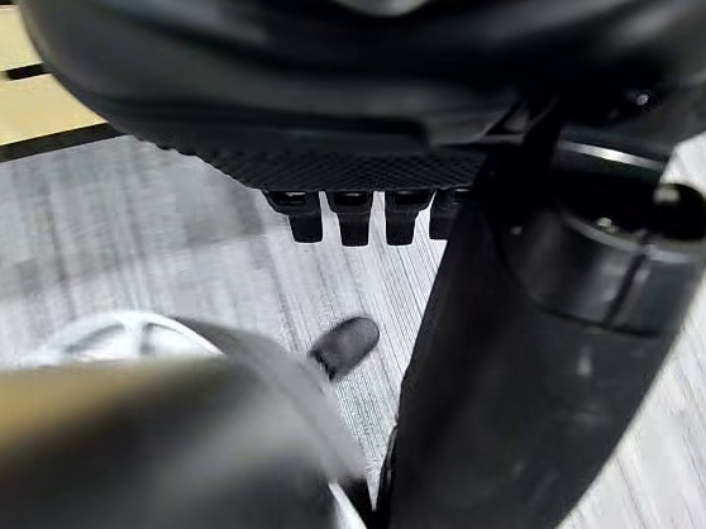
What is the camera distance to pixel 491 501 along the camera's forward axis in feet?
0.226

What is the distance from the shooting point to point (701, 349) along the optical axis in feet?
2.127

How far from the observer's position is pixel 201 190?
649 mm

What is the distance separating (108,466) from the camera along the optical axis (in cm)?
6.6

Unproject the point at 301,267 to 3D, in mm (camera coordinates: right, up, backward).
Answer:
(-82, -6, -631)

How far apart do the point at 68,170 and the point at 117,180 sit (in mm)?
74

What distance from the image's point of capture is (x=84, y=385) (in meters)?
0.077

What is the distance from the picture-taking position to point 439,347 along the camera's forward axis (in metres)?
0.066

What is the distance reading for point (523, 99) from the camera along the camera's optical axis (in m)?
0.049

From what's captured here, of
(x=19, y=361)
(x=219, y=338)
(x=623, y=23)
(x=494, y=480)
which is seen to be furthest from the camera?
(x=19, y=361)

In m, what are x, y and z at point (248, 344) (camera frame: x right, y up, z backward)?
(-0.029, -0.023, -0.110)

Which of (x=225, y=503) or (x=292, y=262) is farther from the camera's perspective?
(x=292, y=262)

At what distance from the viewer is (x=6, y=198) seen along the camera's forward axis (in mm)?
630

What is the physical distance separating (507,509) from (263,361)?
0.065m

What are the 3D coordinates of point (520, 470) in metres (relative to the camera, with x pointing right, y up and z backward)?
(0.029, -0.036, -0.063)

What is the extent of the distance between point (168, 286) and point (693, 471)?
91.5cm

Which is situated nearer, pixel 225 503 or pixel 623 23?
pixel 623 23

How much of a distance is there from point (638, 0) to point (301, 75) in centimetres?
3.6

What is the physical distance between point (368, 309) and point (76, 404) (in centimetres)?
55.8

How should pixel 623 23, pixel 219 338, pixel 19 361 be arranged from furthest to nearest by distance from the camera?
pixel 19 361
pixel 219 338
pixel 623 23

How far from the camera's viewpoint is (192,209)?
2.104 feet

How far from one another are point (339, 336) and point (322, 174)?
54.9cm

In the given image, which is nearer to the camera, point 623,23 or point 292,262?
point 623,23
